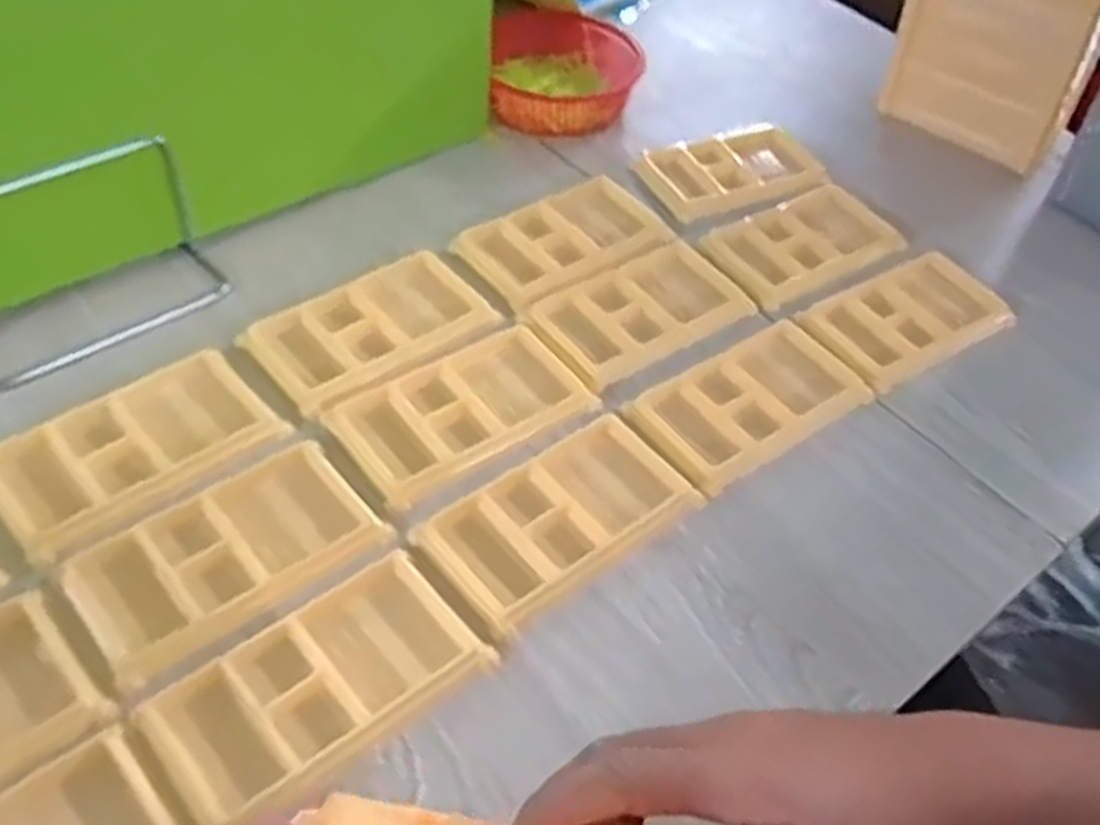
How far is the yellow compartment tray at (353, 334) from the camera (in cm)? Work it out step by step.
Endpoints: (268, 374), (464, 279)
True size ≈ 13.2 cm
Size in pixels = √((464 − 268)² + (374 − 279)²) = 218 px
Focal length ≈ 1000 px
Distance = focal length × true size / size in pixels = 1000 × 13.2 / 218 = 60.6 cm
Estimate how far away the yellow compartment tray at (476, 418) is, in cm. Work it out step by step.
Endpoints: (358, 464), (557, 357)
True size ≈ 13.2 cm
Size in pixels = √((557 − 358)² + (464 − 357)²) = 226 px
Distance = focal length × true size / size in pixels = 1000 × 13.2 / 226 = 58.4 cm
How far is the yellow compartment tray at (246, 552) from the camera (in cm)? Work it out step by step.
Endpoints: (89, 633), (344, 479)
True size ≈ 14.9 cm
Size in pixels = √((344 − 89)² + (633 − 479)²) = 298 px
Distance = focal length × true size / size in pixels = 1000 × 14.9 / 298 = 50.0 cm
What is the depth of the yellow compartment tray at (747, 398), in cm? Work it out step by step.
Endpoints: (662, 455), (830, 352)
True size ≈ 12.0 cm
Size in pixels = √((830 − 662)² + (455 − 352)²) = 197 px
Distance = focal length × true size / size in pixels = 1000 × 12.0 / 197 = 60.9 cm
